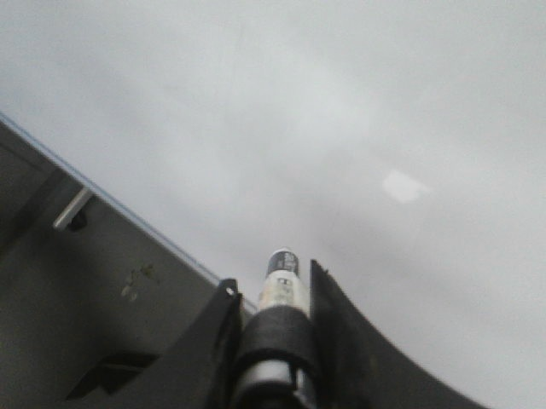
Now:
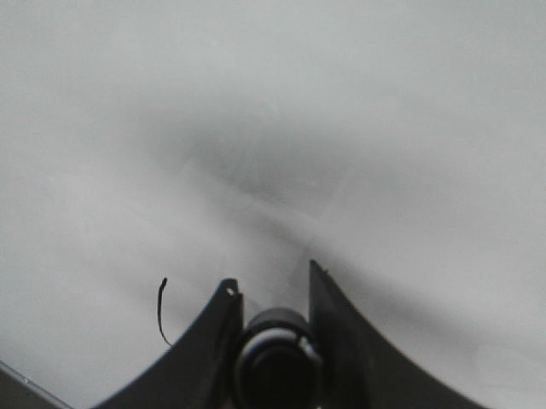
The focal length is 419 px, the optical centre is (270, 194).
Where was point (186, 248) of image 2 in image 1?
[432, 85]
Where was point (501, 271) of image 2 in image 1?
out of view
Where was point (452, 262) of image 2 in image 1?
out of view
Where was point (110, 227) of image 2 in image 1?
[354, 71]
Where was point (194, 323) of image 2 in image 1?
on the gripper
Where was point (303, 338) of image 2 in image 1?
on the gripper
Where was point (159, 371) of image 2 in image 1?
on the gripper
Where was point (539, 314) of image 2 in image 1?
out of view
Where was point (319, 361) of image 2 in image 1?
on the gripper
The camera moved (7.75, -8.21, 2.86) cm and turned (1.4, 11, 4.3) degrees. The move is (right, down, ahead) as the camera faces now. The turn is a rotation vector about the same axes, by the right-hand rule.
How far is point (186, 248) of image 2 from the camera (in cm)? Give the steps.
Same point in image 1: (432, 85)
Lens distortion: small
Corrected for the turn = (432, 85) rotated by (-1.4, -11, -4.3) degrees = (337, 93)
Shift in y = 93 − 248 = -155 px
Pixels from centre = 93 − 194 = -101 px
Depth = (focal length × move down − pixels from centre × move ahead) / shift = (419 × (-8.21) − (-101) × 2.86) / (-155) = (-3439.99 − (-288.86)) / (-155) = -3151.13 / (-155) = 20.3 cm
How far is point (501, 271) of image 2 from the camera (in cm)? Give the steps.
Same point in image 1: out of view, so can't triangulate
Depth ≈ 16.0 cm
